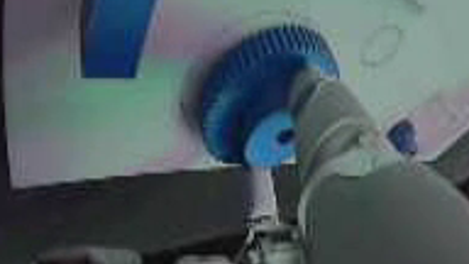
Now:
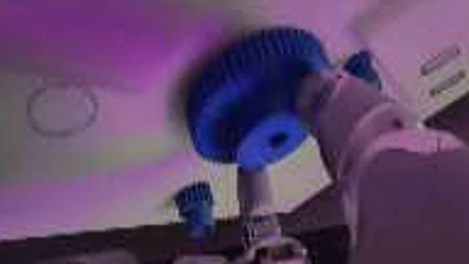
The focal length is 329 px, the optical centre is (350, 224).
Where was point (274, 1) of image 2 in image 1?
out of view
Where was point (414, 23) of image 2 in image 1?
out of view
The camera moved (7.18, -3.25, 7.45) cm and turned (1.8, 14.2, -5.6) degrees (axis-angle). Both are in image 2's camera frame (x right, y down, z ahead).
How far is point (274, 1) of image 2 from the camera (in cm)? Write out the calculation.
Match in image 1: out of view, so can't triangulate
Depth by eye: about 9.3 cm
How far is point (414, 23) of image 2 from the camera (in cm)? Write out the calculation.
Match in image 1: out of view, so can't triangulate
Depth by eye: about 12.5 cm
